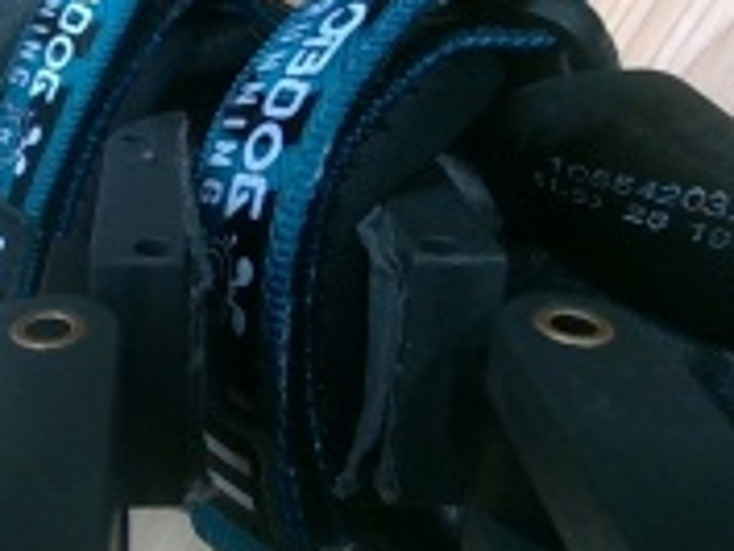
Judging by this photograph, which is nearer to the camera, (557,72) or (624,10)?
(557,72)

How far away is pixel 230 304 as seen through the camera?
0.323ft

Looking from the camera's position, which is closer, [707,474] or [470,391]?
[707,474]

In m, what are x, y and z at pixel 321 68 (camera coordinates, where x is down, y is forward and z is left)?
(-0.023, 0.101, 0.005)

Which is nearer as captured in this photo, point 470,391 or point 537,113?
point 470,391

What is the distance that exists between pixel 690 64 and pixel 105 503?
0.164 metres

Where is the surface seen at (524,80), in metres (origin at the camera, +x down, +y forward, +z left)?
(-0.027, 0.129, -0.021)

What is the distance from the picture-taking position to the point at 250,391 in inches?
3.92

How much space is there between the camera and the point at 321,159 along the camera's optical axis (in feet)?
0.314

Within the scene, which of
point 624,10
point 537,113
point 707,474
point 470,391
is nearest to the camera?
point 707,474

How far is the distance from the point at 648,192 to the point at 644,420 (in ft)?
0.144

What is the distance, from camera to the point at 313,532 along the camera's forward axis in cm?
10.4

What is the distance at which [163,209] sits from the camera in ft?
0.298

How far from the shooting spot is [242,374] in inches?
3.92

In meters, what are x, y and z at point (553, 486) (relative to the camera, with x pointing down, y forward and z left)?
(0.015, 0.071, -0.013)

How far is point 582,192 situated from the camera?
0.378 ft

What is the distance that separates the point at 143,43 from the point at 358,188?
0.050 meters

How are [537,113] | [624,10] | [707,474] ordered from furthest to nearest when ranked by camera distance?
[624,10], [537,113], [707,474]

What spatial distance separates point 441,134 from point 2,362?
0.206 ft

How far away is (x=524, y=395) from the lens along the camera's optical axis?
0.076 meters

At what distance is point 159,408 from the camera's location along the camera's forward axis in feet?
0.279

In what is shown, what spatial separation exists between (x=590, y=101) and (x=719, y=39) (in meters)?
0.085

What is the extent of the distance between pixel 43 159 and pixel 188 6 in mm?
33
